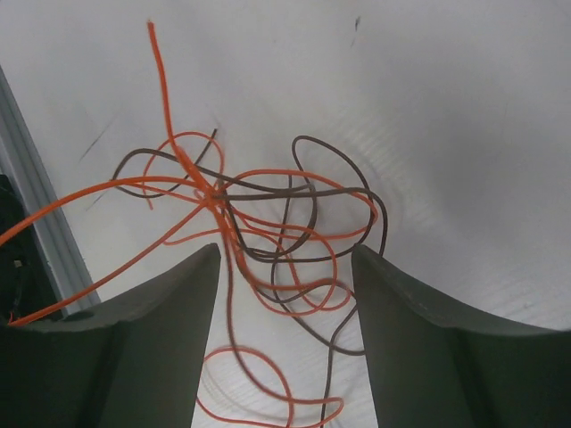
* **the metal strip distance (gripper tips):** 31.4 cm
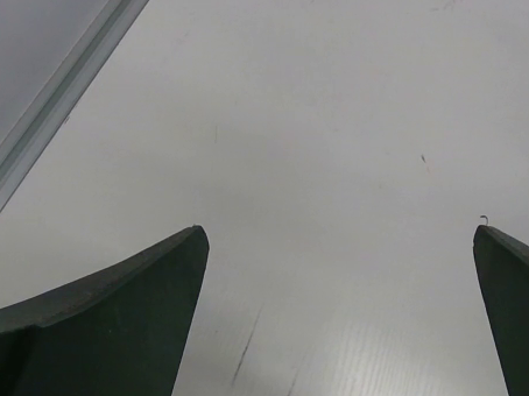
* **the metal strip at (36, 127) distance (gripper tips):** 36.9 cm
